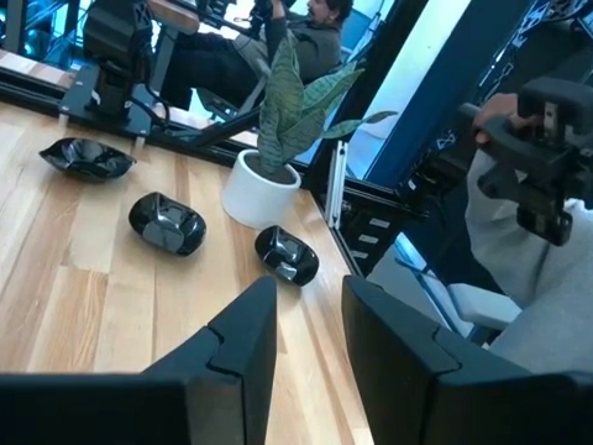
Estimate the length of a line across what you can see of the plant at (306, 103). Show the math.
Real size ≈ 12.1 cm
Endpoints: (278, 48), (324, 137)
Apparent size = √((324 - 278)² + (137 - 48)²) = 100 px
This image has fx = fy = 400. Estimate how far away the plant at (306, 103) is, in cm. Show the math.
Distance from the camera = focal length × real size / apparent size = 400 × 12.1 / 100 = 48.4 cm
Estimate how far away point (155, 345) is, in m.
0.343
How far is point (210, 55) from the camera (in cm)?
208.5
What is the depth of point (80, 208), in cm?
44.0
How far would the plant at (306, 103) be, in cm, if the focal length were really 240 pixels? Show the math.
Distance from the camera = focal length × real size / apparent size = 240 × 12.1 / 100 = 29.0 cm
